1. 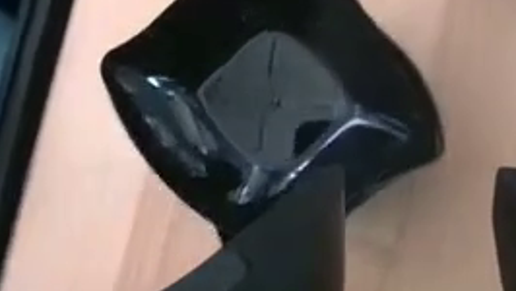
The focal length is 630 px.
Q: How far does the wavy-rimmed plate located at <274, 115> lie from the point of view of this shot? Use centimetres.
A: 21.7
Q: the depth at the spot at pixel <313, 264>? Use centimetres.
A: 7.5
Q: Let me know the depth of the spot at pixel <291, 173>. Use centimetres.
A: 21.2
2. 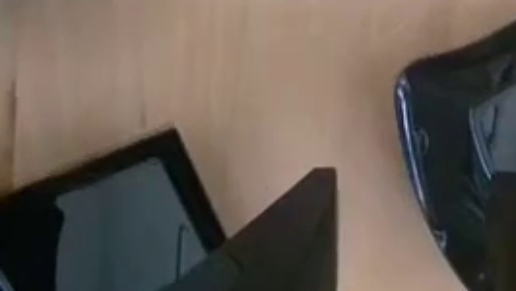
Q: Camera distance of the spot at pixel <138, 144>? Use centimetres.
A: 14.9
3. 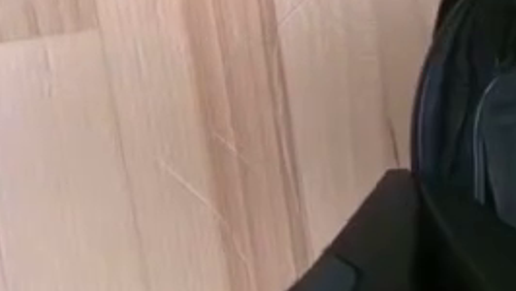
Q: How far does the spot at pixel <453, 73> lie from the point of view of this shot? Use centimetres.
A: 11.3
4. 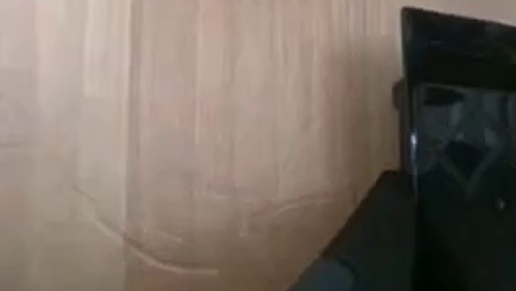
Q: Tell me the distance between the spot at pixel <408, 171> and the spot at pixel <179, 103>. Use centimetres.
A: 3.7
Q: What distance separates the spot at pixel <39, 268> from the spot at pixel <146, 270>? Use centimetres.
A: 1.4
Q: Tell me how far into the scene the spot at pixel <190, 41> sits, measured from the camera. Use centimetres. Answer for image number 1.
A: 22.0
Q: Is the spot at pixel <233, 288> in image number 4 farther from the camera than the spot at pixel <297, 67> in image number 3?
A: No
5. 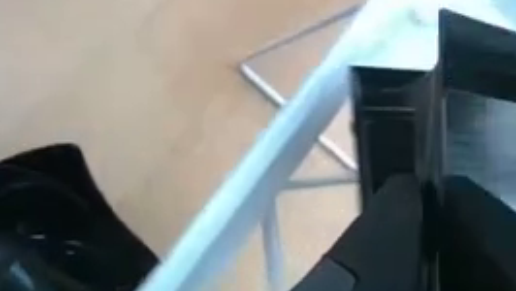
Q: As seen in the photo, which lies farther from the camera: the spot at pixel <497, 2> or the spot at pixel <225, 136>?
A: spot at pixel <225, 136>
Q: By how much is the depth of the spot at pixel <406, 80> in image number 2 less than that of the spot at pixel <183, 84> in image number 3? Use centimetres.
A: 4.1
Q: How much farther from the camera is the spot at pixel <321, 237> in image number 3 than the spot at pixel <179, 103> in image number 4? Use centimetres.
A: 7.3
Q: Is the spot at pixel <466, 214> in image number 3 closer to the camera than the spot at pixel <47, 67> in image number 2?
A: Yes
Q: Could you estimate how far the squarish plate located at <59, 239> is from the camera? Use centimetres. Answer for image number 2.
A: 15.2
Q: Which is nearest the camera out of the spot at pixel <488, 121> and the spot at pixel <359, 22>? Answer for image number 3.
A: spot at pixel <488, 121>
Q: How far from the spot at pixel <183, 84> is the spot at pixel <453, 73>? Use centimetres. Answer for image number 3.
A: 7.9
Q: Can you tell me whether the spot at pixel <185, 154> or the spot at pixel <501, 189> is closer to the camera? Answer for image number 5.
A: spot at pixel <501, 189>
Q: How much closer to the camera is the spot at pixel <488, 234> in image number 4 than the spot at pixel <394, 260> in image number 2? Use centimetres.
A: 9.6
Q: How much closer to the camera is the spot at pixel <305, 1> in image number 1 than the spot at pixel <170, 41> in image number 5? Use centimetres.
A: 7.4
